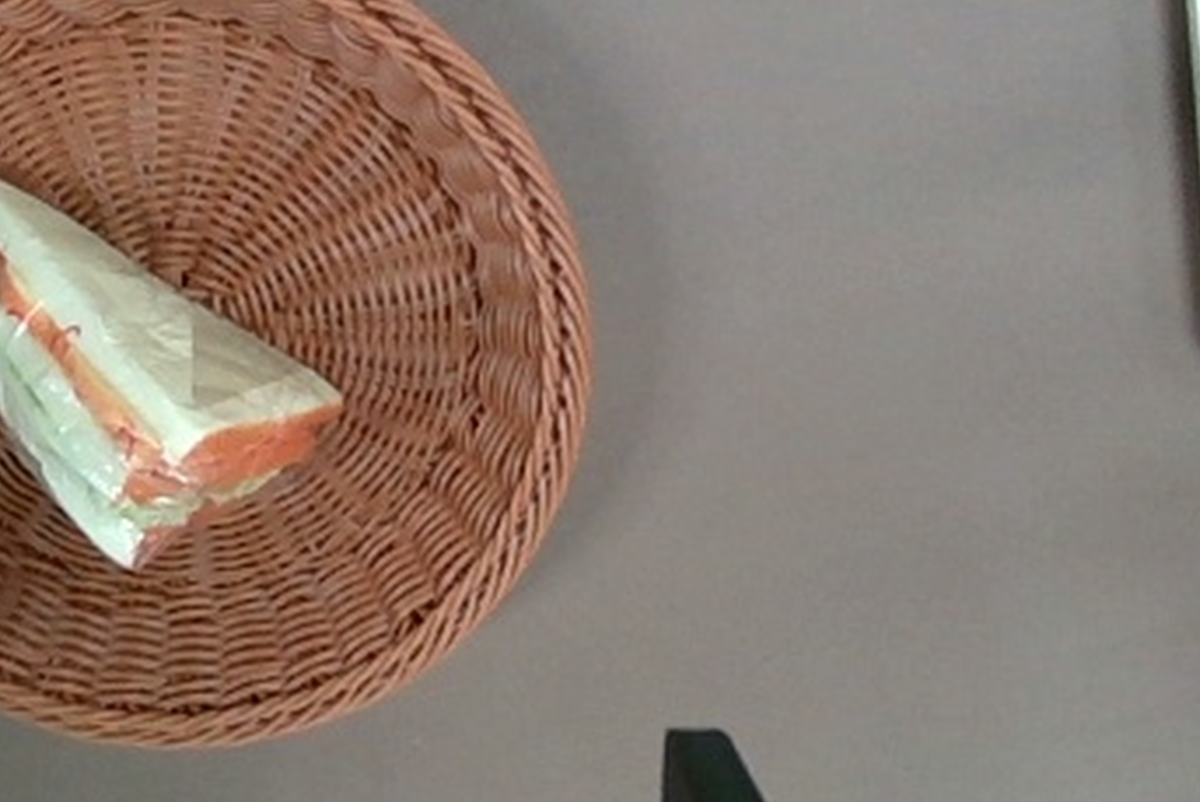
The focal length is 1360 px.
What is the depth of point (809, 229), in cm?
50.0
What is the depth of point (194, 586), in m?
0.514
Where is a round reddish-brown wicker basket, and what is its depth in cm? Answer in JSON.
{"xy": [390, 134], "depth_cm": 48.3}
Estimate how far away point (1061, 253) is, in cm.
50.3
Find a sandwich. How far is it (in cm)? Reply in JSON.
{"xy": [120, 372], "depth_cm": 39.7}
